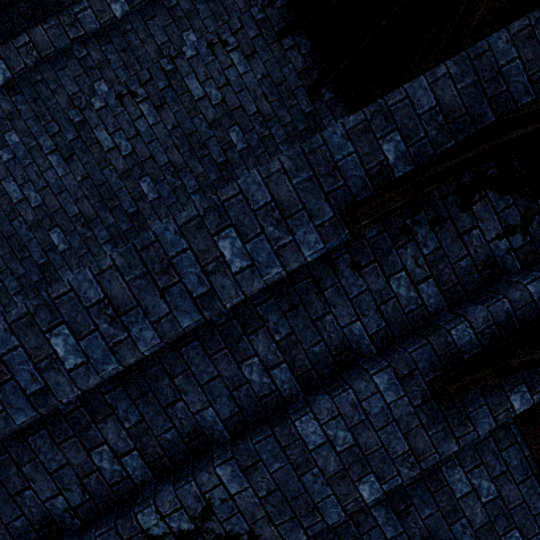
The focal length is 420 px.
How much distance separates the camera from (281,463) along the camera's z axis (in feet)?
11.6

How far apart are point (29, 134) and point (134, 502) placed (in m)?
5.17

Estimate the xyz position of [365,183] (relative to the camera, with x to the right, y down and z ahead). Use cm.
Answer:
(73, -68, 341)

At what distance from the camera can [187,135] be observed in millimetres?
6258

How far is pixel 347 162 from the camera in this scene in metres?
3.37

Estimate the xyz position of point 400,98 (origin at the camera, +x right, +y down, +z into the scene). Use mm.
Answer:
(990, -1332, 3385)

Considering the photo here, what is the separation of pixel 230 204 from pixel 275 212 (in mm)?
356

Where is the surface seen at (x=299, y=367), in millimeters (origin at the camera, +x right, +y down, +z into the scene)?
(243, 851, 3789)

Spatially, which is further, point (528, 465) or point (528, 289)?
point (528, 465)

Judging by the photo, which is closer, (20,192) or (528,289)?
(528,289)

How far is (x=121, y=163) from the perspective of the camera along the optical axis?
612cm

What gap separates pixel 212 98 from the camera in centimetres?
627

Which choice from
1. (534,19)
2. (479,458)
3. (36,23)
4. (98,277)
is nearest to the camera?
(98,277)

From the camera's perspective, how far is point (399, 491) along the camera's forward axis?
4.08 meters

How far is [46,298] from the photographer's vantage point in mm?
3064

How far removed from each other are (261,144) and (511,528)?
5.44 meters

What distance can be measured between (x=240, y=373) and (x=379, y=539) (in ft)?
6.80

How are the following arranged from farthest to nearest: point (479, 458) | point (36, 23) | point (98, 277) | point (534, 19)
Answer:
point (36, 23), point (479, 458), point (534, 19), point (98, 277)

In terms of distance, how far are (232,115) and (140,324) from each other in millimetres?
4198

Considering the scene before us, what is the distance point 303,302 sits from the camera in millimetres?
3730

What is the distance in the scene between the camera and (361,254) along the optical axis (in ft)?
12.4

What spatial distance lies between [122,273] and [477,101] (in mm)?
3081

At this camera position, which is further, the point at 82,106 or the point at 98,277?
the point at 82,106
